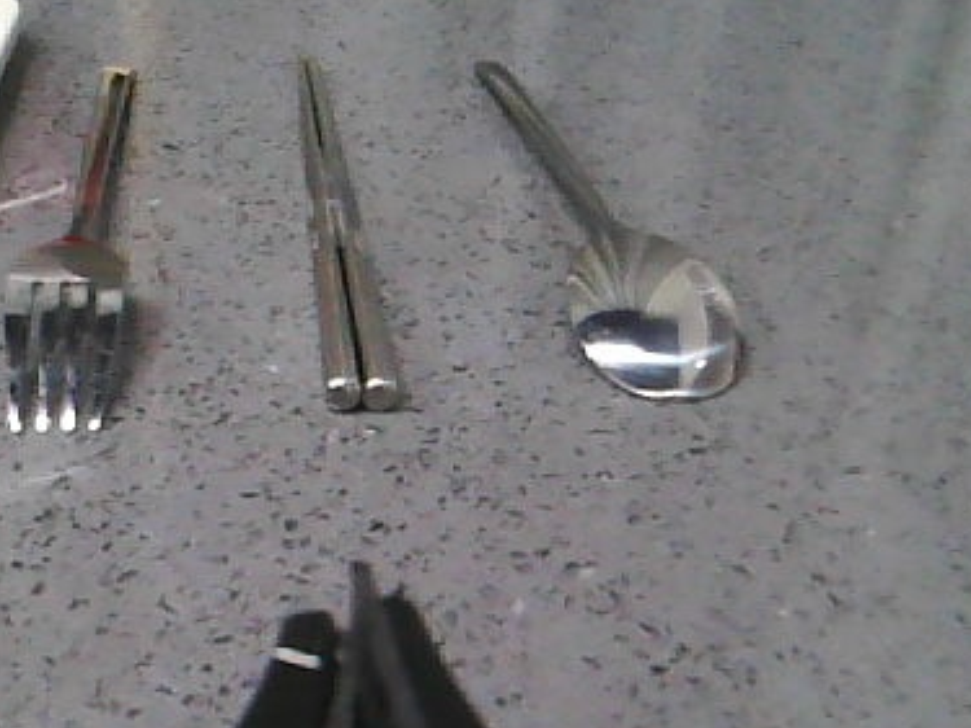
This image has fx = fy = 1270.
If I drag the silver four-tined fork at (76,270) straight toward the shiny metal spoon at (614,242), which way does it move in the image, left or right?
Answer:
right
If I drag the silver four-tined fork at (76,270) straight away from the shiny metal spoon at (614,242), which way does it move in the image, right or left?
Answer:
left
